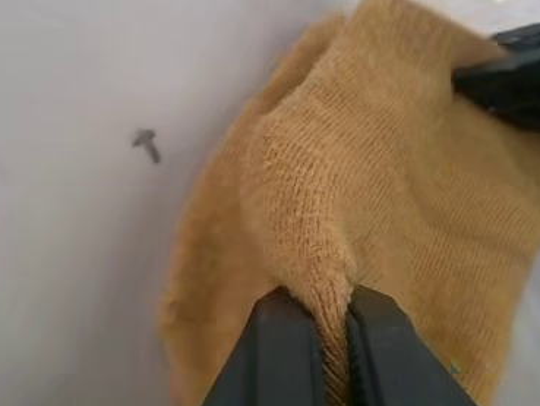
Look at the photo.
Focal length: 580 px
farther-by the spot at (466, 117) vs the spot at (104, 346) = 8.1 cm
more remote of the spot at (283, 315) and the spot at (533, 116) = The spot at (533, 116)
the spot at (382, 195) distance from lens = 13.2 cm
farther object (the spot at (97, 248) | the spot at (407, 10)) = The spot at (407, 10)
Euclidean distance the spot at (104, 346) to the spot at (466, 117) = 13.0 cm
